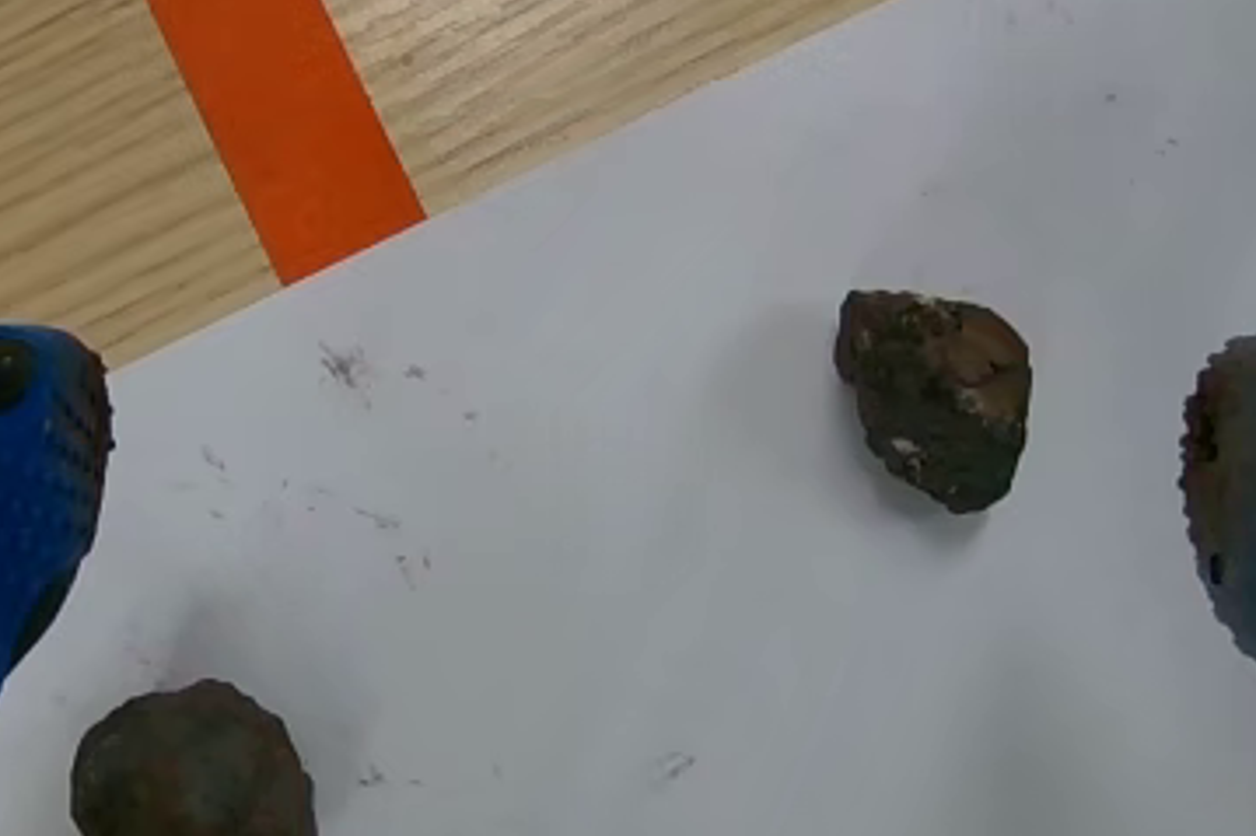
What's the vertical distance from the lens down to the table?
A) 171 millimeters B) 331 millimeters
A
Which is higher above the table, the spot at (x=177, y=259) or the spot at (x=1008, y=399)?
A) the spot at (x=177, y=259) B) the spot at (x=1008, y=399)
B
